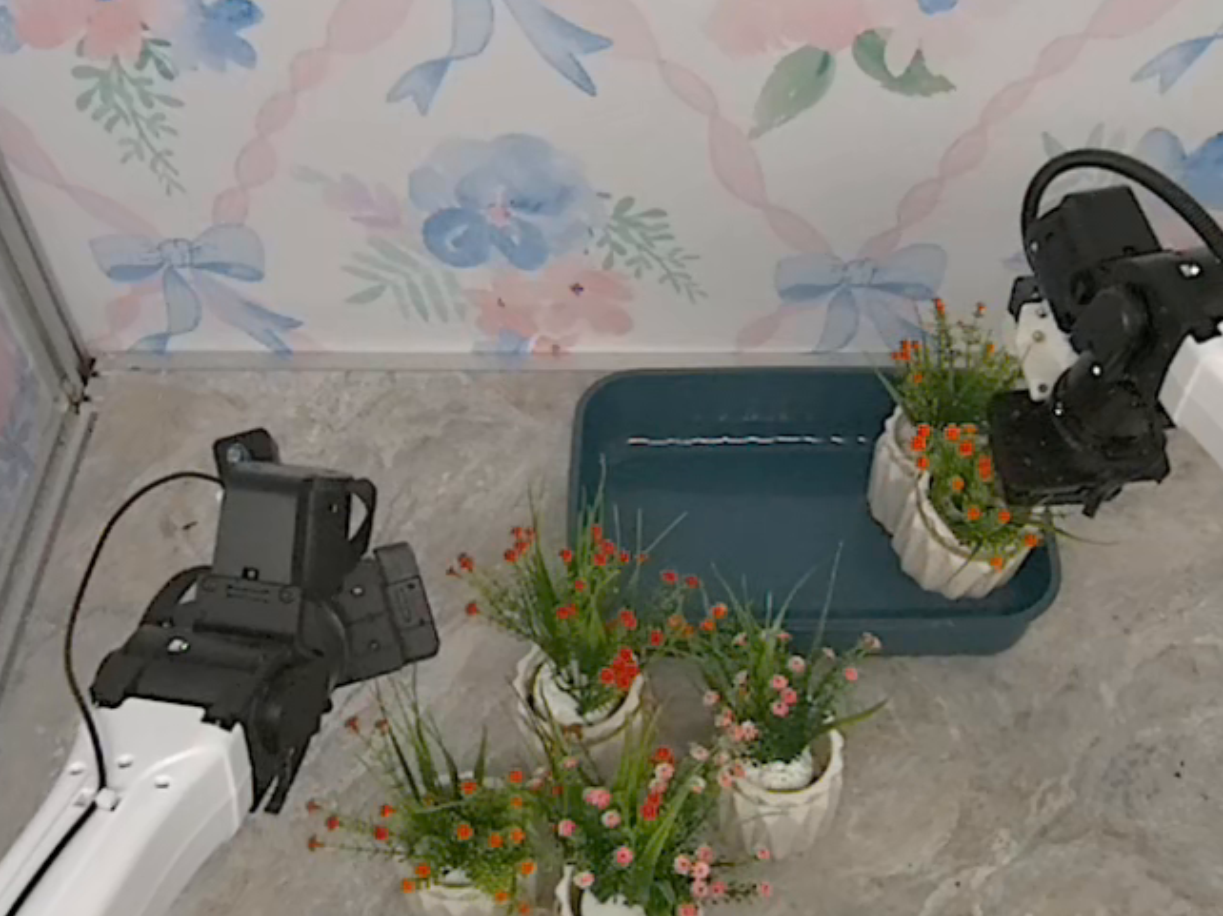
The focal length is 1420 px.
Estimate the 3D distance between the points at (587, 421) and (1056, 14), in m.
0.453
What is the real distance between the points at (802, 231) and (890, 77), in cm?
15.7
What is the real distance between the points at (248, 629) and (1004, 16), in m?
0.701
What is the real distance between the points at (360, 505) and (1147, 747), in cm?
60.1
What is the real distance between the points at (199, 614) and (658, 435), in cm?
56.5
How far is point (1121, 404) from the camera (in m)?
0.769
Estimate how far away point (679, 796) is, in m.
0.785
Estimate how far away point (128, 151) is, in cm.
110.8
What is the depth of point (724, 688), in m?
0.877
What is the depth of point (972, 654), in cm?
104.6
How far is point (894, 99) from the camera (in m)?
1.073
